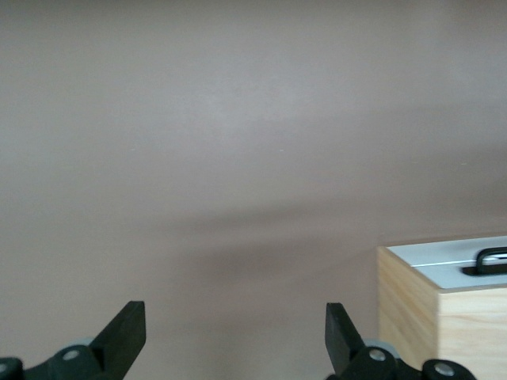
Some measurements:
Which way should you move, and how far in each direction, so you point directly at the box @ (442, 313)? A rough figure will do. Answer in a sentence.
Correction is 25 centimetres right and 11 centimetres down.
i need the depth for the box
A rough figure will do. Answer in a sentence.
It's 40 centimetres away.
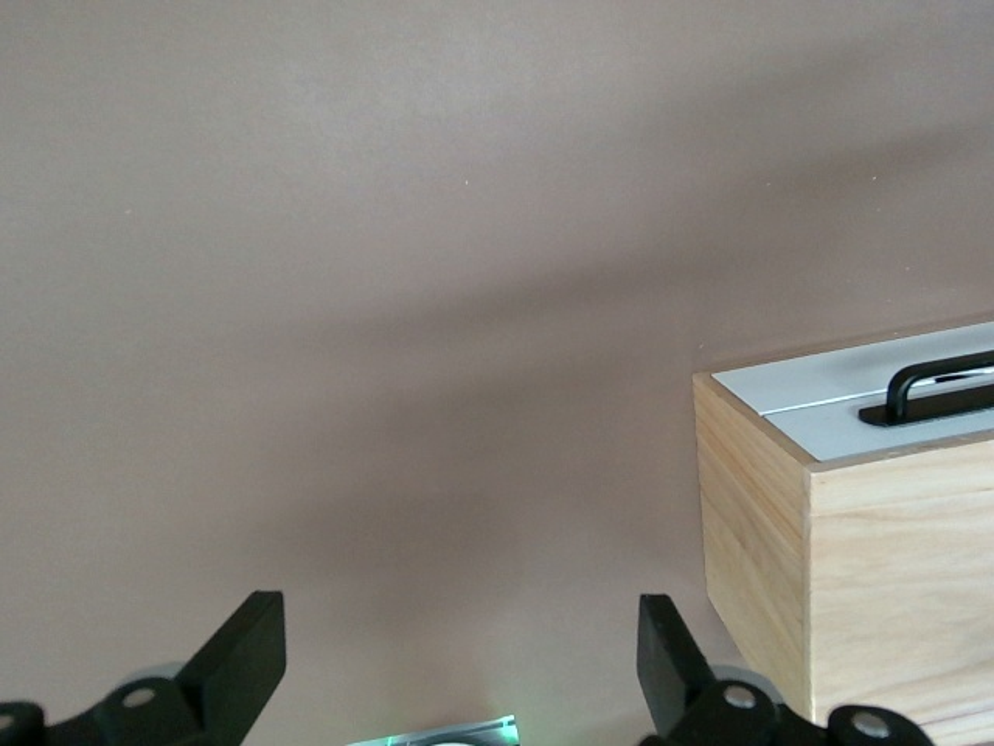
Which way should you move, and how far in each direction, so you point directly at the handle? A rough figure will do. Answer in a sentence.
Correction is 28 centimetres right and 2 centimetres up.
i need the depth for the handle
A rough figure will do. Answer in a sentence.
It's 40 centimetres away.
